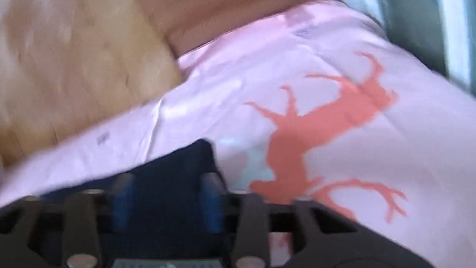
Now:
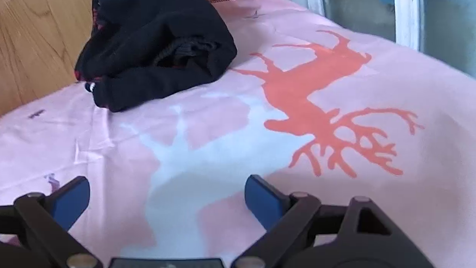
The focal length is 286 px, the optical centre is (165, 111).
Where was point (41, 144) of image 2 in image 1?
[96, 172]
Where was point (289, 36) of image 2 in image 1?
[325, 62]
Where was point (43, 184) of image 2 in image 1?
hidden
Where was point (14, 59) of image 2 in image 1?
[84, 86]
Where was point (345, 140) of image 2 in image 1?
hidden
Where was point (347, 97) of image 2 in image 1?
[341, 160]
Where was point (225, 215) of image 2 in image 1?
out of view
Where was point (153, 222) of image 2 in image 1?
hidden
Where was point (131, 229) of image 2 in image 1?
hidden
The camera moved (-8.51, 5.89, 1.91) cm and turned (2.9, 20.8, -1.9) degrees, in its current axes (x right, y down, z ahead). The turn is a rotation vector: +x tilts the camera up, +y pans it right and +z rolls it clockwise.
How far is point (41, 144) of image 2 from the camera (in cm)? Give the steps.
In image 1: (96, 172)
Lens distortion: too large to triangulate
Estimated depth ~ 28.8 cm
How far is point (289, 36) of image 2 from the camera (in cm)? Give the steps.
In image 1: (325, 62)
Lens distortion: too large to triangulate
Estimated depth ~ 33.2 cm
